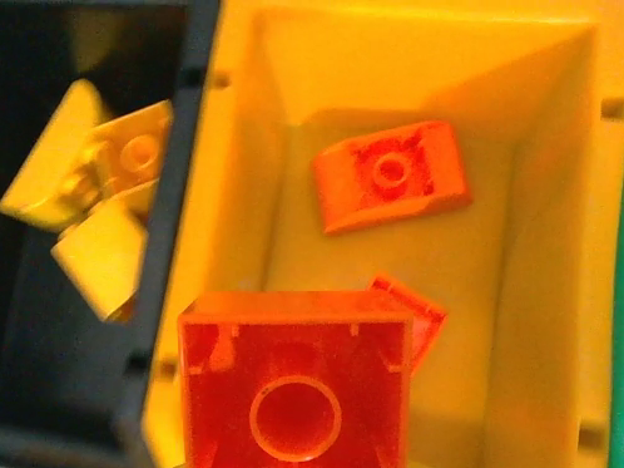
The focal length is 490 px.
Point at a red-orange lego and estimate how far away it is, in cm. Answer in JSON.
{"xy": [401, 172], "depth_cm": 19.4}
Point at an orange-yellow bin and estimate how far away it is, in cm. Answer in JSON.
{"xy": [529, 75], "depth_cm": 16.0}
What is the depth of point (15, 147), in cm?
22.3
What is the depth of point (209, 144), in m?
0.147
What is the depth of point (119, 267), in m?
0.193
